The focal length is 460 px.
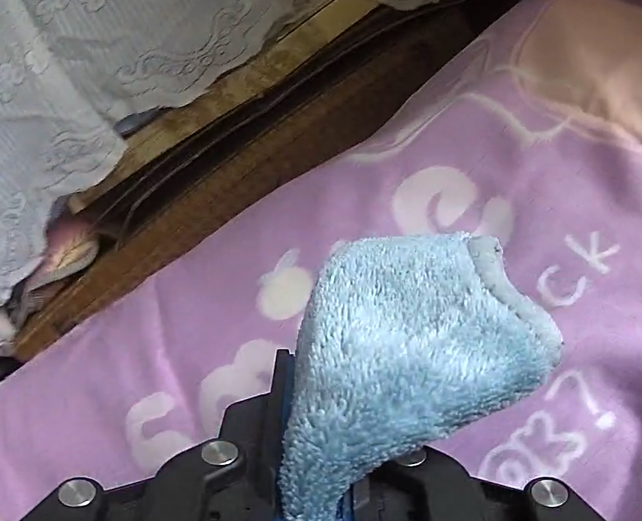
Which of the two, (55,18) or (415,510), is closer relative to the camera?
(415,510)

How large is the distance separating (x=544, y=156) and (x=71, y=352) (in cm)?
37.0

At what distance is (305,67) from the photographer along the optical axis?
1.578 feet

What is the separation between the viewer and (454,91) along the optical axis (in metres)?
0.27

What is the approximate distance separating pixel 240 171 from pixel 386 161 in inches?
10.59

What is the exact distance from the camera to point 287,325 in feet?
0.75

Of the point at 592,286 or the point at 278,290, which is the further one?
the point at 278,290

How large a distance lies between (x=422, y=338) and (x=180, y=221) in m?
0.45

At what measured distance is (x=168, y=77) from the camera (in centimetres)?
41.9

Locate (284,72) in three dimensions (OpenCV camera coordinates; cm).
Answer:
(-4.0, -20.6, 47.5)

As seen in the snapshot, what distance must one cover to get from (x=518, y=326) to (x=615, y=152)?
16.9 centimetres

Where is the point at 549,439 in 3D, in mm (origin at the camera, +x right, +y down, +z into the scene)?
(81, 64, 140)

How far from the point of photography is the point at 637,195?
17.7 centimetres

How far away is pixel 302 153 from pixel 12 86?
328 millimetres

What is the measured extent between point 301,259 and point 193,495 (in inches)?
7.39

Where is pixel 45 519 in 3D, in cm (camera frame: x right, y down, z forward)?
(-4.3, 4.1, 5.5)

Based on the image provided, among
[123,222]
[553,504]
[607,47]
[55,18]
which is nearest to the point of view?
[553,504]

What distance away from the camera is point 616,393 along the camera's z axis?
0.443ft

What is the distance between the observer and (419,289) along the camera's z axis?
8.8cm

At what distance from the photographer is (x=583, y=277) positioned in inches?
6.85

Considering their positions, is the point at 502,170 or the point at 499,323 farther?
the point at 502,170

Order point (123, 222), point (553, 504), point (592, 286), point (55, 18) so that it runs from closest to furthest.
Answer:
1. point (553, 504)
2. point (592, 286)
3. point (55, 18)
4. point (123, 222)

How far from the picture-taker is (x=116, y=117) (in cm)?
42.0
